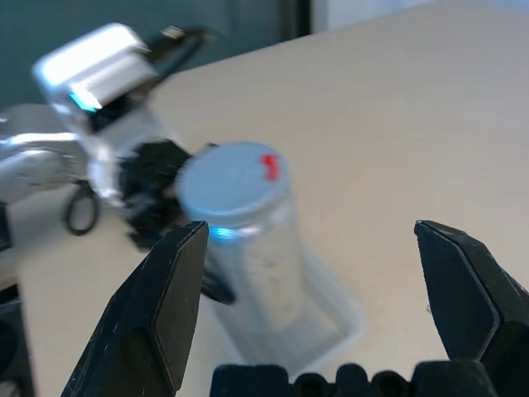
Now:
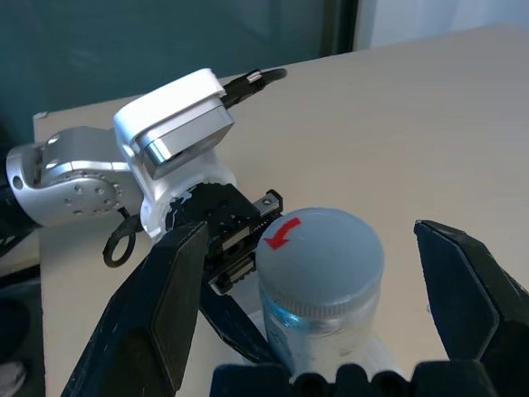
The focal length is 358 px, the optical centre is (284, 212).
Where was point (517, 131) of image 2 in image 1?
[461, 91]
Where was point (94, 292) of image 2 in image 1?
[69, 271]
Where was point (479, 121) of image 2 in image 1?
[426, 85]
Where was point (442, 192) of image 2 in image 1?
[393, 150]
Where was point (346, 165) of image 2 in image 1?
[303, 136]
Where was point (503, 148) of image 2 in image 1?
[448, 106]
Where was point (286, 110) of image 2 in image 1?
[244, 94]
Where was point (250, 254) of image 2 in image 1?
hidden
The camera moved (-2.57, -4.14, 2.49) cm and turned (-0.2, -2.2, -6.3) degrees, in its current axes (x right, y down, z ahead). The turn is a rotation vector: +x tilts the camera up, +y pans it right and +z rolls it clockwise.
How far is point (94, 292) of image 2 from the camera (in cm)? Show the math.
Match in image 1: (69, 271)
Lens distortion: small
Corrected for the turn = (69, 271) rotated by (0.2, 2.2, 6.3) degrees = (82, 246)
Parallax in y = 246 - 292 = -46 px
Pixels from centre = 246 - 212 = 34 px
Depth = (focal length * move down - pixels from centre * move ahead) / parallax = (358 * (-4.14) - 34 * 2.49) / (-46) = (-1482.12 - 84.66) / (-46) = -1566.78 / (-46) = 34.1 cm
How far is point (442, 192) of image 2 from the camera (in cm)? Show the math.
Match in image 1: (393, 150)
Lens distortion: small
Corrected for the turn = (393, 150) rotated by (0.2, 2.2, 6.3) degrees = (415, 161)
Parallax in y = 161 - 192 = -31 px
Pixels from centre = 161 - 212 = -51 px
Depth = (focal length * move down - pixels from centre * move ahead) / parallax = (358 * (-4.14) - (-51) * 2.49) / (-31) = (-1482.12 - (-126.99)) / (-31) = -1355.13 / (-31) = 43.7 cm
